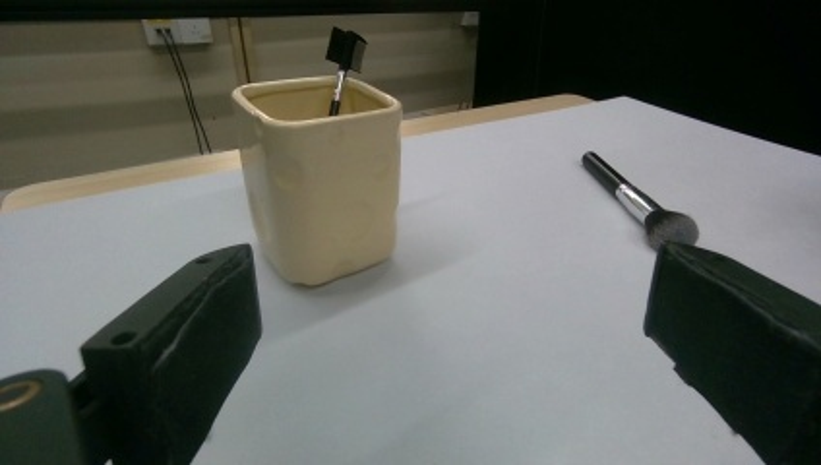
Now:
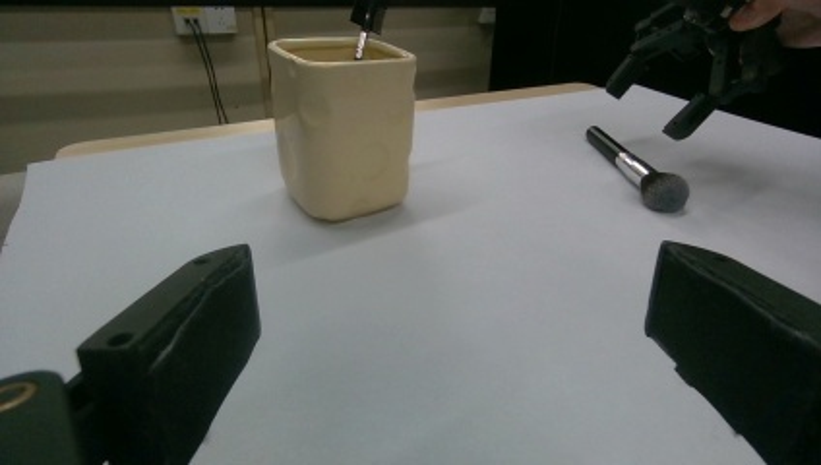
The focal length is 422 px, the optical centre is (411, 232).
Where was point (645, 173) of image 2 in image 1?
[650, 210]
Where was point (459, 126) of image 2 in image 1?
[448, 155]
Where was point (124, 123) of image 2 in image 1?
[95, 138]
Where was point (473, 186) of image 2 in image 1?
[466, 231]
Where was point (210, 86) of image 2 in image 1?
[185, 98]
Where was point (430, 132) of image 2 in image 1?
[417, 163]
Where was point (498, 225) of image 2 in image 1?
[496, 281]
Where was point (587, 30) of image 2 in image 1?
[571, 33]
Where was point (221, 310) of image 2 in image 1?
on the gripper
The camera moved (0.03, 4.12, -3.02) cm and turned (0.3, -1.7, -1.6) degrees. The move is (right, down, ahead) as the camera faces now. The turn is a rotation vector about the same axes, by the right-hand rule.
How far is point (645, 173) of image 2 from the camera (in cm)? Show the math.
Match in image 1: (650, 210)
Lens distortion: small
Without the rotation = (650, 210) rotated by (-0.3, 1.7, 1.6) degrees = (667, 219)
Disparity in y = 219 - 173 = 46 px
Pixels from centre = 219 - 232 = -13 px
Depth = (focal length · move down - pixels from centre · move ahead) / disparity = (422 · 4.12 - (-13) · (-3.02)) / 46 = (1738.64 - 39.26) / 46 = 1699.38 / 46 = 36.9 cm
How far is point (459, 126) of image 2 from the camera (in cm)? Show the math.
Match in image 1: (448, 155)
Lens distortion: small
Without the rotation = (448, 155) rotated by (-0.3, 1.7, 1.6) degrees = (463, 158)
Disparity in y = 158 - 126 = 32 px
Pixels from centre = 158 - 232 = -74 px
Depth = (focal length · move down - pixels from centre · move ahead) / disparity = (422 · 4.12 - (-74) · (-3.02)) / 32 = (1738.64 - 223.48) / 32 = 1515.16 / 32 = 47.3 cm
